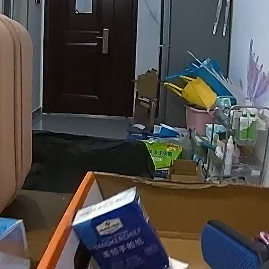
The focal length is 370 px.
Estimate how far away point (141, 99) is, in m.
3.955
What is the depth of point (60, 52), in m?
4.619
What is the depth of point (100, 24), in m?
4.469
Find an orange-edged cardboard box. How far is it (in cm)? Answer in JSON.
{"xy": [225, 198], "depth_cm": 37.2}
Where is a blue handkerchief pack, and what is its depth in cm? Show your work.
Position in the image: (119, 240)
Endpoints: (90, 255), (152, 225)
Span in the image = √((152 − 90)² + (255 − 225)²) = 69 px
Actual span ≈ 5.5 cm
Distance from the camera = focal length × actual span ÷ span in the image = 370 × 5.5 ÷ 69 = 29.5 cm
